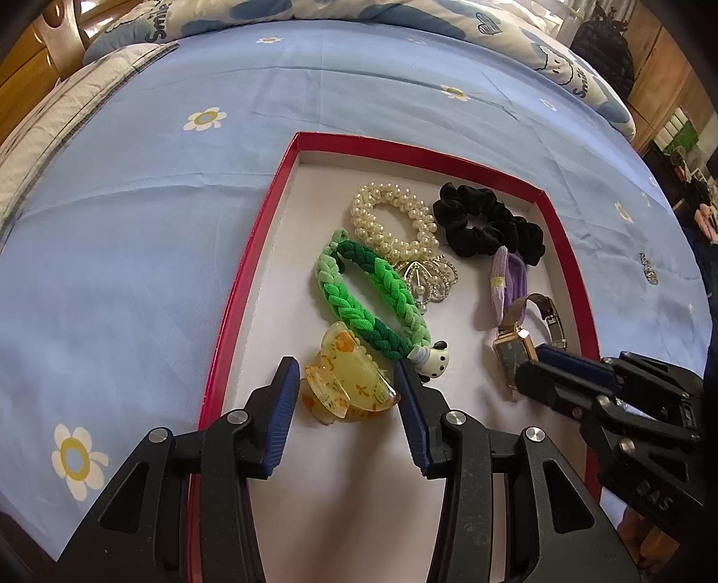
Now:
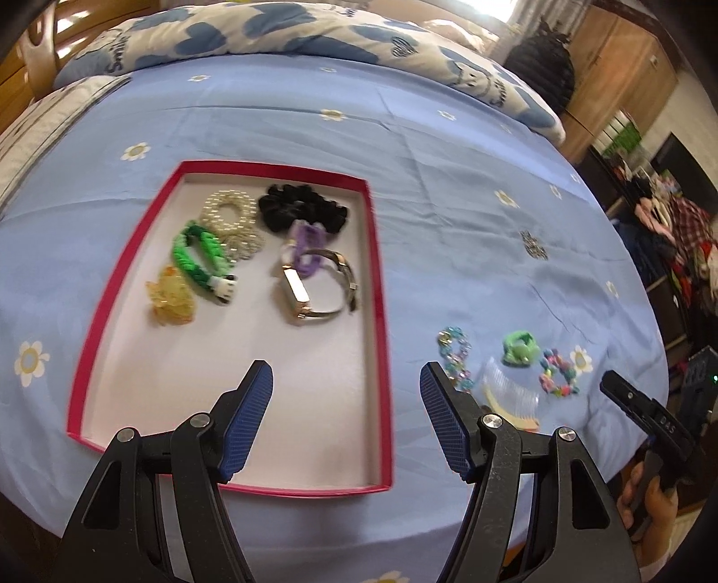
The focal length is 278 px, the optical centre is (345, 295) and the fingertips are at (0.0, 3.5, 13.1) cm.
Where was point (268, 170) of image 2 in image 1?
[424, 158]
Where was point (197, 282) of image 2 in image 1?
[382, 353]
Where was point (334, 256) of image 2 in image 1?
[545, 303]
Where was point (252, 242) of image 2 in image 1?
[444, 275]
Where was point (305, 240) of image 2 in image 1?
[513, 276]
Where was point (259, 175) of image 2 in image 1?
[412, 163]
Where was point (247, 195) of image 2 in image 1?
[411, 194]
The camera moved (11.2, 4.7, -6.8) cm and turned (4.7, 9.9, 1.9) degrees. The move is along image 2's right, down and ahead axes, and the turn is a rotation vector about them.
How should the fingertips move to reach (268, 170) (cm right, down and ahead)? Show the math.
Match in image 1: (424, 158)
Lens distortion: too large to triangulate
Depth ≈ 27.1 cm
Right of the camera ≈ -8.4 cm
Down from the camera ≈ -13.5 cm
From the fingertips = (right, down, depth) - fingertips = (-8.4, -13.5, 27.1) - (0.0, 3.5, 13.1) = (-8.4, -17.0, 14.0) cm
Between the fingers? no
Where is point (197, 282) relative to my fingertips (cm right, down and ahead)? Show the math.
Match in image 1: (382, 353)
Lens distortion: too large to triangulate
Depth ≈ 19.5 cm
Right of the camera ≈ -11.6 cm
Down from the camera ≈ -1.0 cm
From the fingertips = (right, down, depth) - fingertips = (-11.6, -1.0, 19.5) - (0.0, 3.5, 13.1) = (-11.6, -4.5, 6.4) cm
Between the fingers? no
